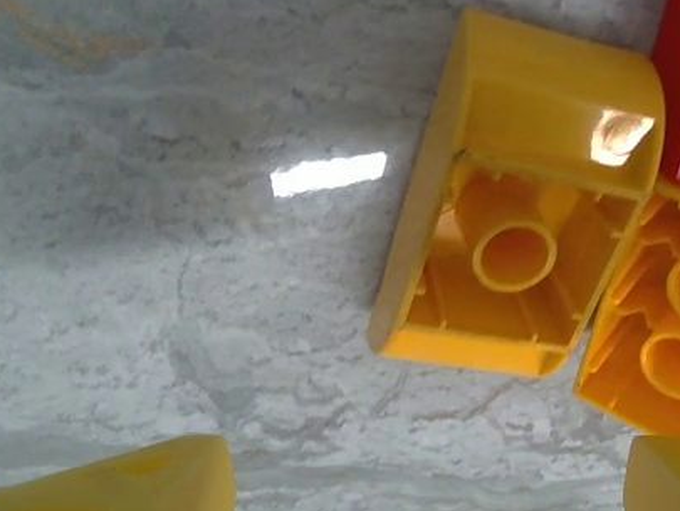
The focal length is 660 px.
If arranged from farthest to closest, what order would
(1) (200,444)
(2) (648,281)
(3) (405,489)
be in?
1. (3) (405,489)
2. (2) (648,281)
3. (1) (200,444)

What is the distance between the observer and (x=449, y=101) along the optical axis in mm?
95

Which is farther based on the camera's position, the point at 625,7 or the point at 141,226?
the point at 141,226

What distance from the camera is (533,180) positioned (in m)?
0.100

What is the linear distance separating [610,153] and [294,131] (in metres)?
0.052

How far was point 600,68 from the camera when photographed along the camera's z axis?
9.3 cm

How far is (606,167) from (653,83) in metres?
0.015

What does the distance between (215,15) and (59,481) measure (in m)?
0.067

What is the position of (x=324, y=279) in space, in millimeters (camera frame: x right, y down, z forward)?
(-3, 5, 129)

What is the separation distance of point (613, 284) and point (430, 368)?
4.5cm

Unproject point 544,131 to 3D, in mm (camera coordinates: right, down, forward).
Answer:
(29, -18, 91)

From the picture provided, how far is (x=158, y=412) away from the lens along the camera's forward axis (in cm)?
14.7

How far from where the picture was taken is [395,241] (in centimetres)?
11.7

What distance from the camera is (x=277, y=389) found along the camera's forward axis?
14.4cm

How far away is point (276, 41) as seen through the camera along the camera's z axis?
10.4 cm

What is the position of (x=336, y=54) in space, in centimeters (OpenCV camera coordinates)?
(0.0, -3.2, 10.5)

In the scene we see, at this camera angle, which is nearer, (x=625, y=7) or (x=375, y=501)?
(x=625, y=7)

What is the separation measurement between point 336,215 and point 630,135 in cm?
5.3

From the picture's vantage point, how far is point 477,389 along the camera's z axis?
14.5cm

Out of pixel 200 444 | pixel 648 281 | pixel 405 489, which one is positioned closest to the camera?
pixel 200 444

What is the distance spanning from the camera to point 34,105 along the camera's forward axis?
0.361 feet

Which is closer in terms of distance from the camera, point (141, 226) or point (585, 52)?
point (585, 52)
